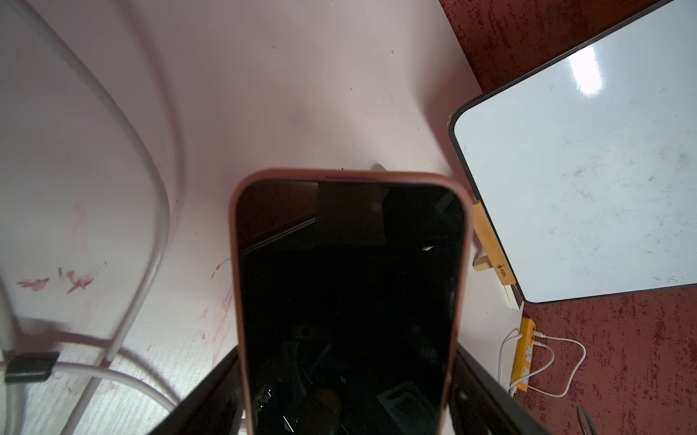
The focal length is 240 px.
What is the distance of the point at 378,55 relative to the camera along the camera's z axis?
26.4 cm

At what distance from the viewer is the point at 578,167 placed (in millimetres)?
267

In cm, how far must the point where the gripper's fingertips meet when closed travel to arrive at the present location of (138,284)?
13.4

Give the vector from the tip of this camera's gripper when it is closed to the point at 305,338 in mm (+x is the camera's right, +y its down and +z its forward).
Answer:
(-14, -11, -11)

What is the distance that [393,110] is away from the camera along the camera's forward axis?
0.928 ft

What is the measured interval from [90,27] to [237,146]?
0.288 ft

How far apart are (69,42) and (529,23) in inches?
19.42

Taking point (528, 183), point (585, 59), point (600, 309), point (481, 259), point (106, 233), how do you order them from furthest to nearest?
point (600, 309) → point (481, 259) → point (528, 183) → point (585, 59) → point (106, 233)

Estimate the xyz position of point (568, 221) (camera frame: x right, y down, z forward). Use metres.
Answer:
(0.289, 0.007, 0.317)

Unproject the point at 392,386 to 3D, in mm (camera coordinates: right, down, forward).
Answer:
(17, 58, 88)

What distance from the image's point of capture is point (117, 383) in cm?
14.1

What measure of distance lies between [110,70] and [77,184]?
61mm

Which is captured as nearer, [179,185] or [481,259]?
[179,185]

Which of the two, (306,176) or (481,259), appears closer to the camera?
(306,176)

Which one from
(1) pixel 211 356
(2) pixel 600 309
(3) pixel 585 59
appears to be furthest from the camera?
(2) pixel 600 309

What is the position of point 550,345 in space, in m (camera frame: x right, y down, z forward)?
(0.518, 0.308, 0.619)

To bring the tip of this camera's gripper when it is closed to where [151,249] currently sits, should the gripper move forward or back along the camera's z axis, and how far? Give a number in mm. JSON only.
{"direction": "forward", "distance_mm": 53}

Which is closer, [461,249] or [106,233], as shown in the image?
[461,249]

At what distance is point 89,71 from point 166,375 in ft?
0.562

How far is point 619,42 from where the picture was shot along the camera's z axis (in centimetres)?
19.2

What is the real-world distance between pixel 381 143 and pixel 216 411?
25.2cm

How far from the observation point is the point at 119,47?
0.447 feet

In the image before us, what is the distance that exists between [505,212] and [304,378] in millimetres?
335

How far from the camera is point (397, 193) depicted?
74 mm

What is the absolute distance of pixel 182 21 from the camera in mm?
154

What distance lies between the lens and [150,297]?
0.489 feet

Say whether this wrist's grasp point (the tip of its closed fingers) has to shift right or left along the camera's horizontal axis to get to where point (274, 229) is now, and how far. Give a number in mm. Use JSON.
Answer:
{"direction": "left", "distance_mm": 22}
